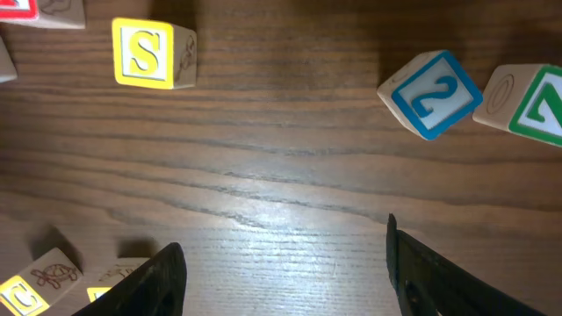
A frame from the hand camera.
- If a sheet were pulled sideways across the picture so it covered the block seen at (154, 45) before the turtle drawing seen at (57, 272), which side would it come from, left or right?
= right
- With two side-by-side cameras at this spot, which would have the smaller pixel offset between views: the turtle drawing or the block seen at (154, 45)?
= the turtle drawing
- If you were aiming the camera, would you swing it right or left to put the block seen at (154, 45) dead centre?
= left
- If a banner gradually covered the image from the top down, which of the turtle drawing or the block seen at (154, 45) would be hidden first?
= the block
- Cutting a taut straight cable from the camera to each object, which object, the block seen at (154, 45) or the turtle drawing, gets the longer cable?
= the turtle drawing
